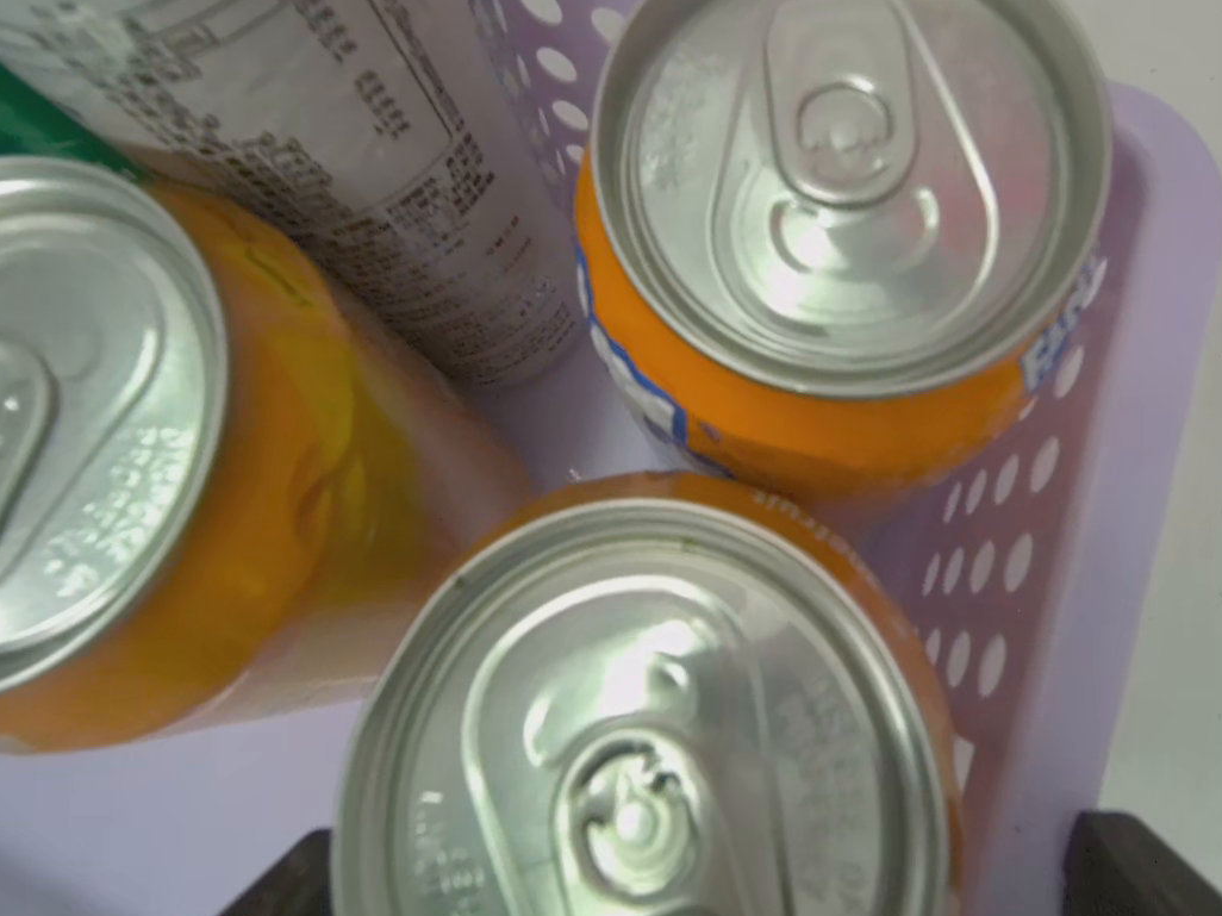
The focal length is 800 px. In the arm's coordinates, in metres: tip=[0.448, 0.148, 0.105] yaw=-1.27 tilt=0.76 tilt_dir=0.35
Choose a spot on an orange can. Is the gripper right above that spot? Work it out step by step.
Orange can: at (649, 762)
Where the gripper would land: (703, 855)
Error right in the image: about -0.004 m
Error up in the image: about 0.013 m
Image right, in the arm's axes = (cos(yaw), sin(yaw)) = (cos(-1.27), sin(-1.27)) = (0.296, -0.955)
Image up, in the arm's axes = (-sin(yaw), cos(yaw)) = (0.955, 0.296)
Move = error right * image right + error up * image up = -0.004 * (0.296, -0.955) + 0.013 * (0.955, 0.296) = (0.011, 0.008) m
New position = tip + move = (0.448, 0.148) + (0.011, 0.008) = (0.459, 0.156) m
Length of the move = sqrt(0.011^2 + 0.008^2) = 0.014 m
Lined up (within 0.02 m)? 0.014 < 0.02, so yes
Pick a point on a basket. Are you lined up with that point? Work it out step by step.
Basket: at (1155, 238)
Where the gripper would land: (703, 855)
Error right in the image: about 0.071 m
Error up in the image: about 0.080 m
Image right, in the arm's axes = (cos(yaw), sin(yaw)) = (cos(-1.27), sin(-1.27)) = (0.296, -0.955)
Image up, in the arm's axes = (-sin(yaw), cos(yaw)) = (0.955, 0.296)
Move = error right * image right + error up * image up = 0.071 * (0.296, -0.955) + 0.080 * (0.955, 0.296) = (0.097, -0.044) m
New position = tip + move = (0.448, 0.148) + (0.097, -0.044) = (0.545, 0.104) m
Length of the move = sqrt(0.097^2 + (-0.044)^2) = 0.107 m
Lined up (within 0.02 m)? 0.107 >= 0.02, so no
